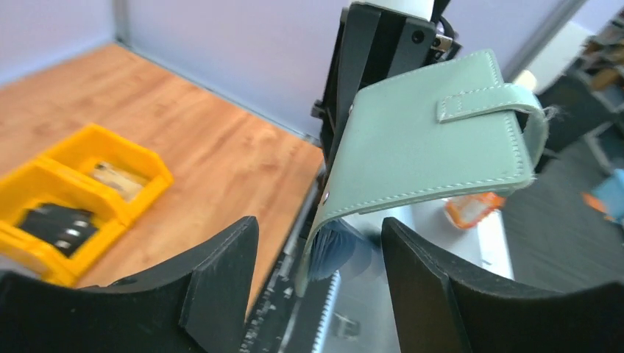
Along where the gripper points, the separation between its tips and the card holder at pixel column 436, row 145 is 0.9 cm.
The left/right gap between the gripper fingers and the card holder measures 4.7 cm to the right.
